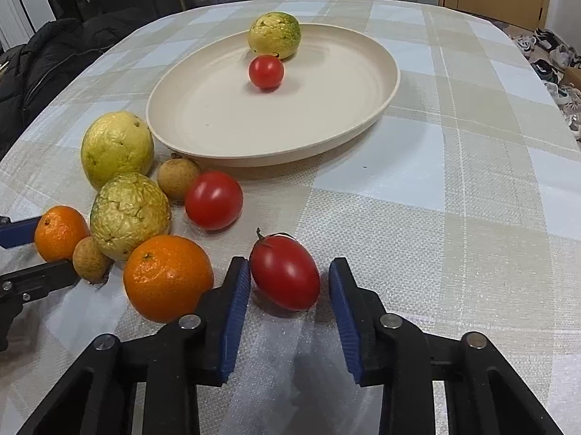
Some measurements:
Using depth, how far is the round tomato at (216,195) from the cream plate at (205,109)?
12 cm

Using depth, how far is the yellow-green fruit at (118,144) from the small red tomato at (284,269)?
12 cm

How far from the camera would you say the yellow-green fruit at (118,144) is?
15 cm

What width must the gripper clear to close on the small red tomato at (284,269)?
3 cm

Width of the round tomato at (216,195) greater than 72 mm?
no

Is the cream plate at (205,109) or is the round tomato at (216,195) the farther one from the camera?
the cream plate

